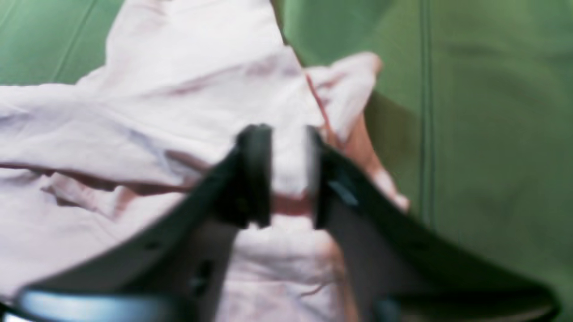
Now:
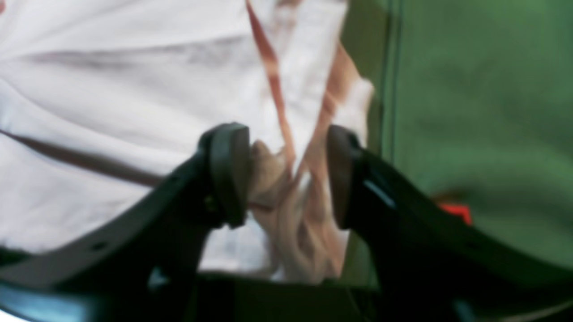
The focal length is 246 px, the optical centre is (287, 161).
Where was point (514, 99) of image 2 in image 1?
[546, 228]
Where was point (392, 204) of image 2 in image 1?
on the gripper
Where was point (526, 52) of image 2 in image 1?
[552, 184]
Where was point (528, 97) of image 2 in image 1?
[559, 227]
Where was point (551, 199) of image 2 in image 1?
out of view
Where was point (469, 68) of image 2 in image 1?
[499, 197]
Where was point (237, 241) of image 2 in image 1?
out of view
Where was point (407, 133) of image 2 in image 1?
hidden
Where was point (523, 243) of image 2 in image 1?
out of view
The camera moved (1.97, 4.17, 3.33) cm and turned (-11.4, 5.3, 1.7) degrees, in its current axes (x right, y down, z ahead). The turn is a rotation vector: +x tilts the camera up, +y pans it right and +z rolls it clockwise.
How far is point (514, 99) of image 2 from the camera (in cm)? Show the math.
Same point in image 1: (546, 228)
Lens distortion: small
Without the rotation = (546, 228) rotated by (11.4, -5.3, -1.7) degrees = (497, 168)
Parallax in y = 168 - 99 = 69 px
Pixels from centre = 168 - 161 = 7 px
Depth = (focal length * move down - pixels from centre * move ahead) / parallax = (246 * 4.17 - 7 * 3.33) / 69 = (1025.82 - 23.31) / 69 = 1002.51 / 69 = 14.5 cm
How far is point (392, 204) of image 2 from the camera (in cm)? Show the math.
Same point in image 1: it moves with the camera, so can't triangulate
Estimated depth ≈ 6.9 cm
